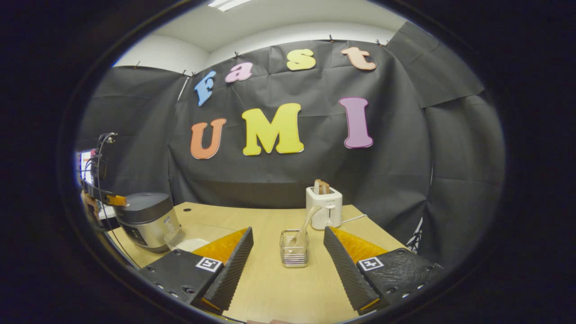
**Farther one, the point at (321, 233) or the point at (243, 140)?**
The point at (243, 140), by depth.

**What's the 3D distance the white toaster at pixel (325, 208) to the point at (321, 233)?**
I get 12.2 centimetres.

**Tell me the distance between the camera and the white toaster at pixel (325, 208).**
Roughly 53.3 centimetres.

